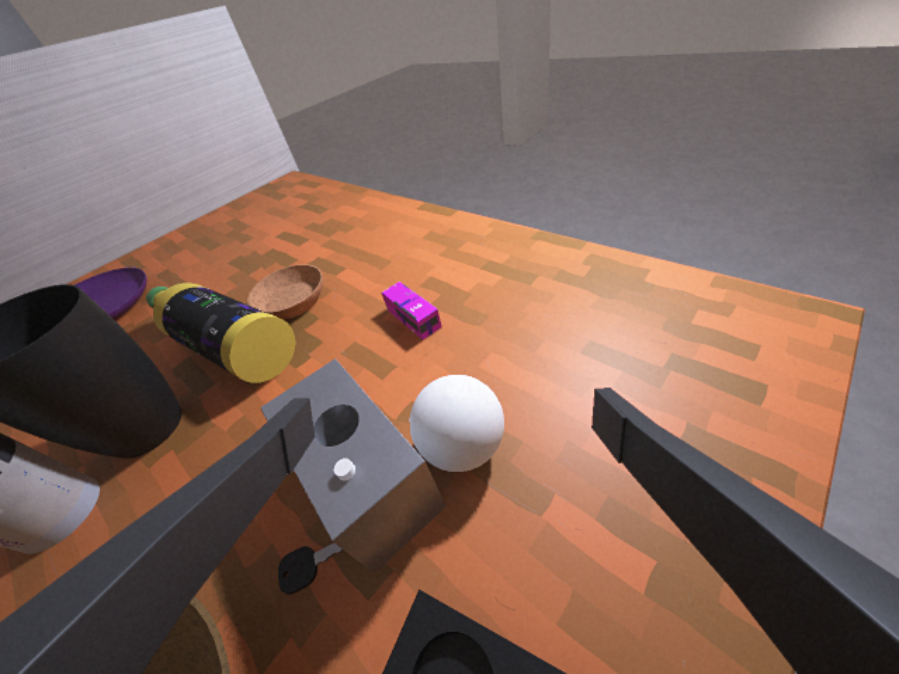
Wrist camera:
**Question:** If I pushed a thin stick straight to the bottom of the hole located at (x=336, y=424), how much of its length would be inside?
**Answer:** 26 mm

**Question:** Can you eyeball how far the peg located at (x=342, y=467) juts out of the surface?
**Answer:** 6 mm

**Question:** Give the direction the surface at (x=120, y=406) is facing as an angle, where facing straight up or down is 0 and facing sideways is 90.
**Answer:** 83°

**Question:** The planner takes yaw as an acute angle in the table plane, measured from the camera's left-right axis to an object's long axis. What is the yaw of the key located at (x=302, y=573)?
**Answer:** 24°

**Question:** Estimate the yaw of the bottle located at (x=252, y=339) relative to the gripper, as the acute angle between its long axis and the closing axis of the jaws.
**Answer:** 33°

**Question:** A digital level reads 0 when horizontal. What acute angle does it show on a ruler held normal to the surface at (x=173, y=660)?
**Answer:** 35°

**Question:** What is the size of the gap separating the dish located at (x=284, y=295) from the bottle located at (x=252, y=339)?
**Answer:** 8 mm

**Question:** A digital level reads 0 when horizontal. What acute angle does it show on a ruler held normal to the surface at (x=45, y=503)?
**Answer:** 0°

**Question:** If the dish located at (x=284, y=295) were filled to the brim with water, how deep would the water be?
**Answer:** 20 mm

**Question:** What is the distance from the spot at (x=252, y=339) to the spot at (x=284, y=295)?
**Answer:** 141 mm

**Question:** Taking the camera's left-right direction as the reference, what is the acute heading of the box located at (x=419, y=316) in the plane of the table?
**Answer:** 51°

